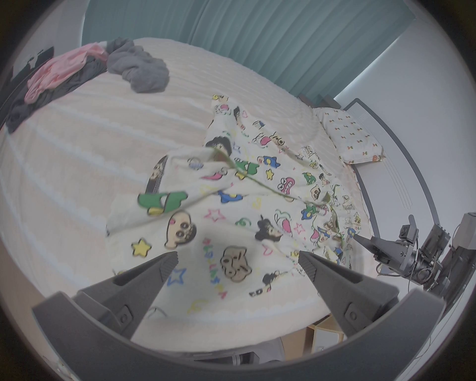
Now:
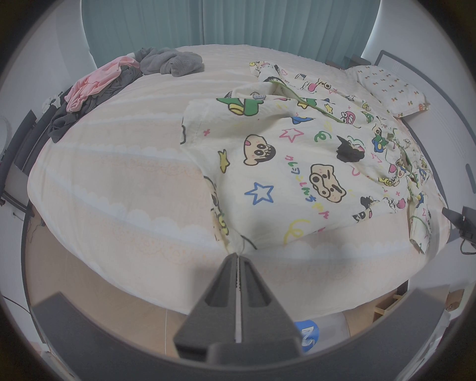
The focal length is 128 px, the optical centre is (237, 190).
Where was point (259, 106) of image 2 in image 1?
[182, 201]
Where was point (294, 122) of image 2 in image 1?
[222, 201]
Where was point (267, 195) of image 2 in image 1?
[179, 277]
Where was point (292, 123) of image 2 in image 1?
[219, 203]
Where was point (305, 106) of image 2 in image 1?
[242, 177]
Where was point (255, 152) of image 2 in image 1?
[176, 234]
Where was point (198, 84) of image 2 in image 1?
[148, 115]
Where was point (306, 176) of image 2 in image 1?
[217, 259]
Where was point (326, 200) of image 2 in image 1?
[229, 280]
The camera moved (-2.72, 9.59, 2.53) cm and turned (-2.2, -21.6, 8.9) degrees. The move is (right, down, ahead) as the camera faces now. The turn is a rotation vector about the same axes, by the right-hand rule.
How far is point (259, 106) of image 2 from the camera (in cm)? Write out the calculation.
Same point in image 1: (182, 201)
Lens distortion: too large to triangulate
Depth by eye ≈ 11.8 cm
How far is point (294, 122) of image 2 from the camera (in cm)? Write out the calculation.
Same point in image 1: (222, 201)
Lens distortion: too large to triangulate
Depth by eye ≈ 15.0 cm
